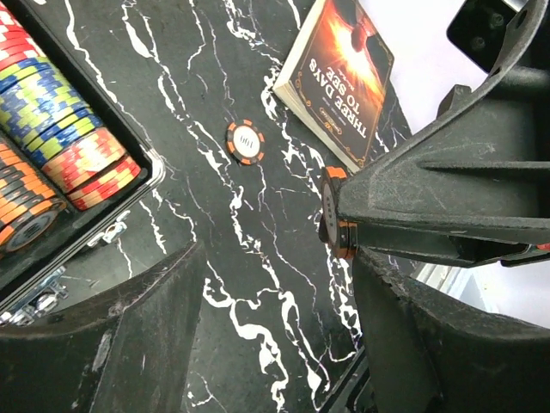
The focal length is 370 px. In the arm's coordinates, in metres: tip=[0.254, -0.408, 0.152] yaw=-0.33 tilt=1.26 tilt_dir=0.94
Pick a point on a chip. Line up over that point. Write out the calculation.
Chip: at (244, 138)
Spot straight below the gripper: (139, 276)
Offset right in the image ≈ 0.077 m
Offset up in the image ≈ 0.121 m
Image right, in the arm's axes = (cos(yaw), sin(yaw)) = (cos(-0.33), sin(-0.33)) = (0.946, -0.324)
Image up, in the arm's axes = (-sin(yaw), cos(yaw)) = (0.324, 0.946)
Move = offset right * image right + offset up * image up = 0.077 * (0.946, -0.324) + 0.121 * (0.324, 0.946) = (0.112, 0.090) m
Target = tip + move = (0.254, -0.408) + (0.112, 0.090) = (0.366, -0.318) m
Distance to move = sqrt(0.112^2 + 0.090^2) = 0.144 m
Lined up before moving (within 0.02 m)? 0.144 >= 0.02, so no
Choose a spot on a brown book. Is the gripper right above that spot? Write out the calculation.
Brown book: at (333, 79)
Spot straight below the gripper: (139, 276)
Offset right in the image ≈ 0.182 m
Offset up in the image ≈ 0.222 m
Image right, in the arm's axes = (cos(yaw), sin(yaw)) = (cos(-0.33), sin(-0.33)) = (0.946, -0.324)
Image up, in the arm's axes = (-sin(yaw), cos(yaw)) = (0.324, 0.946)
Move = offset right * image right + offset up * image up = 0.182 * (0.946, -0.324) + 0.222 * (0.324, 0.946) = (0.244, 0.151) m
Target = tip + move = (0.254, -0.408) + (0.244, 0.151) = (0.498, -0.257) m
Distance to move = sqrt(0.244^2 + 0.151^2) = 0.287 m
Lined up (within 0.02 m)? 0.287 >= 0.02, so no
